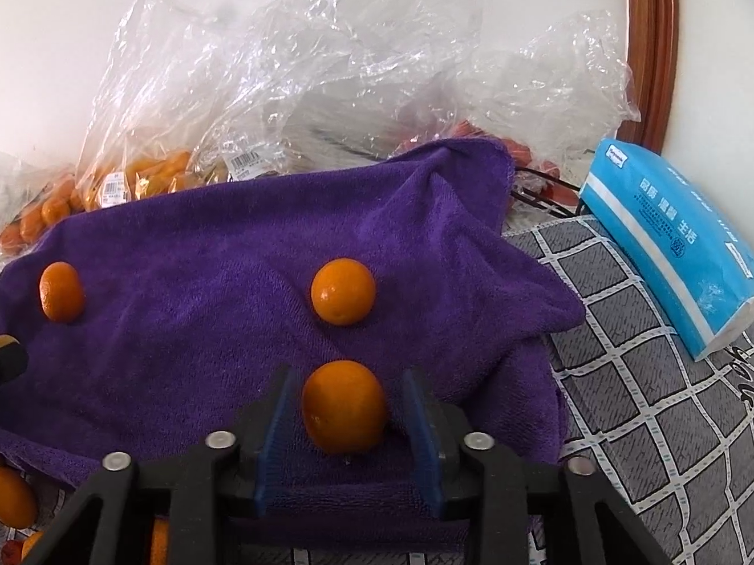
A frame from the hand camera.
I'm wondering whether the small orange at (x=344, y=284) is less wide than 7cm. yep
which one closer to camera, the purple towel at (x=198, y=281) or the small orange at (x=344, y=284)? Going with the small orange.
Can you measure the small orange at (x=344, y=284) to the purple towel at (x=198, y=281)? 103mm
